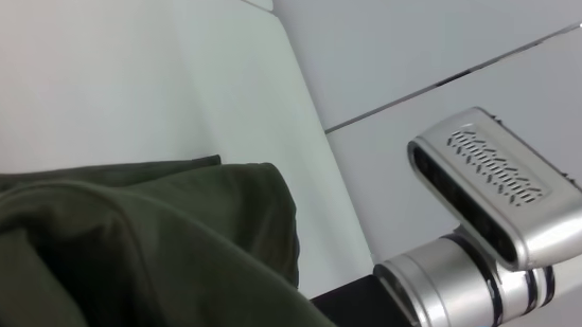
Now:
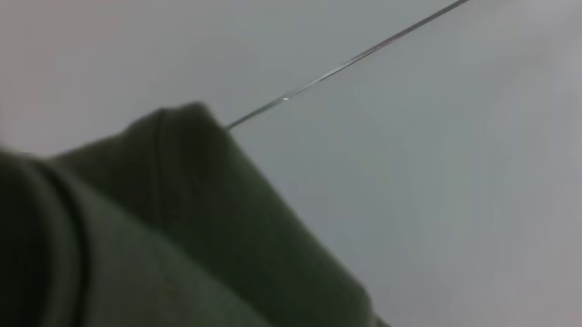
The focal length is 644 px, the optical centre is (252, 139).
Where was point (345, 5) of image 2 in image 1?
out of view
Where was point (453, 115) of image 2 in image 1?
out of view
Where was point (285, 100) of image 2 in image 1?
[564, 35]
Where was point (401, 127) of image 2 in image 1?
out of view
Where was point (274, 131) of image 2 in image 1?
[548, 65]
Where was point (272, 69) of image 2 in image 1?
[554, 4]
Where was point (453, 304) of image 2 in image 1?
out of view
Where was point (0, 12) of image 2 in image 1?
out of view
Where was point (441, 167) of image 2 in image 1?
out of view
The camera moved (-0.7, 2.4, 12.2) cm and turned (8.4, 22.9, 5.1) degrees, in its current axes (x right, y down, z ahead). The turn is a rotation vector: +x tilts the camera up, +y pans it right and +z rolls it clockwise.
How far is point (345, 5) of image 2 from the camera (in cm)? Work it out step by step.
Match in image 1: out of view, so can't triangulate
Estimated depth ≈ 70.4 cm
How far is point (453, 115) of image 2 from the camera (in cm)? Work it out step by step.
Match in image 1: out of view, so can't triangulate
Estimated depth ≈ 68.9 cm
